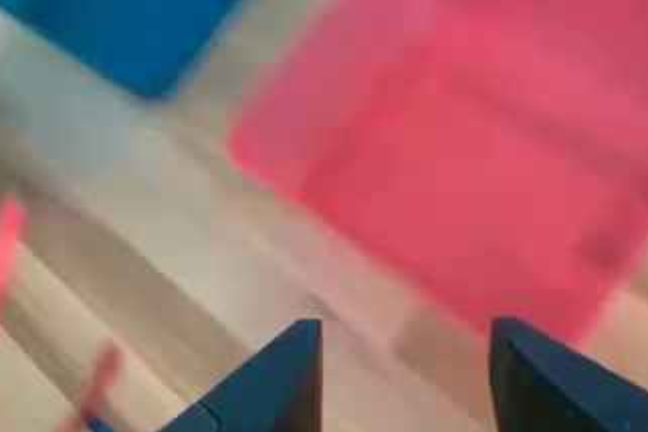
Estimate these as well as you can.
From the jaws, how far left or right is the pink translucent plastic bin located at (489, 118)? (in m) right 0.063m
What's the forward offset of the pink translucent plastic bin from the fingertips along the tool axis? (in m) 0.255m
